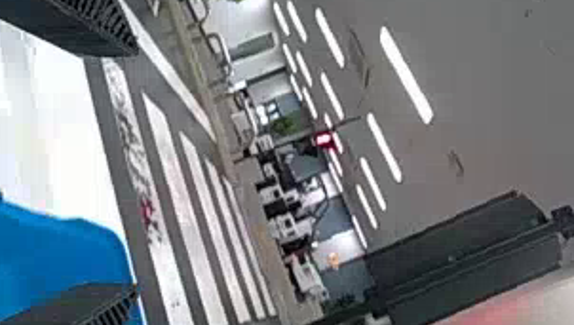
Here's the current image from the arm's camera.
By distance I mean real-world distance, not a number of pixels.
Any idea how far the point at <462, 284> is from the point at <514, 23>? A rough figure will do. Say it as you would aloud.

one hundred ninety-three centimetres

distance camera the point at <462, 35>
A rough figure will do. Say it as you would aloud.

three hundred thirty-three centimetres

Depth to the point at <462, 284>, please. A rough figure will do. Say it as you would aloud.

one hundred fifty-eight centimetres

